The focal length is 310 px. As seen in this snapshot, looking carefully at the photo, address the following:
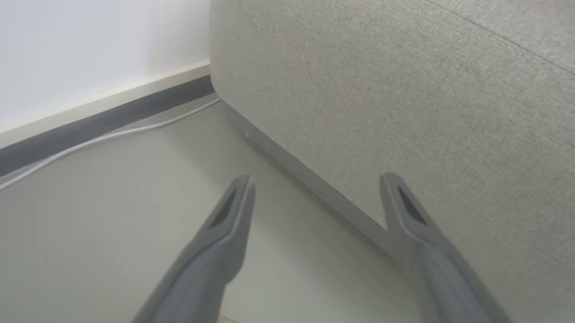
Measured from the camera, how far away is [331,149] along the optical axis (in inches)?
12.91

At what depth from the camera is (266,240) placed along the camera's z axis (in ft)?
1.448

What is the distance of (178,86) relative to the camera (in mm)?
609

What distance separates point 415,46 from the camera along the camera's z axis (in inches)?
9.14

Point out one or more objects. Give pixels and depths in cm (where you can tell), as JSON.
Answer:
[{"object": "white cable", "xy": [72, 149]}, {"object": "grey seat", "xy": [458, 75], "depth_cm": 21.6}]

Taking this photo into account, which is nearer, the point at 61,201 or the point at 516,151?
the point at 516,151

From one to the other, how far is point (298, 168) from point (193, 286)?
1.091 ft

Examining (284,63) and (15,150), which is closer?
(284,63)

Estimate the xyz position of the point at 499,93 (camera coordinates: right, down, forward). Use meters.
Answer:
(0.150, -0.049, 0.203)

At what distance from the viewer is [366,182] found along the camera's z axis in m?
0.312

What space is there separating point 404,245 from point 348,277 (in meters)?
0.369

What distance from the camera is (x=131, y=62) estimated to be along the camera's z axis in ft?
1.722

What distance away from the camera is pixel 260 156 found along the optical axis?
21.55 inches

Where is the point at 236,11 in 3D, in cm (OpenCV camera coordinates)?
(-5.4, -16.5, 35.0)

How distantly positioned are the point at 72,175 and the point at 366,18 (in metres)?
0.449

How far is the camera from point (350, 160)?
315mm

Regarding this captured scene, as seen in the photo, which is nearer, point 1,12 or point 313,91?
point 313,91

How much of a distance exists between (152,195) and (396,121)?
0.362 metres
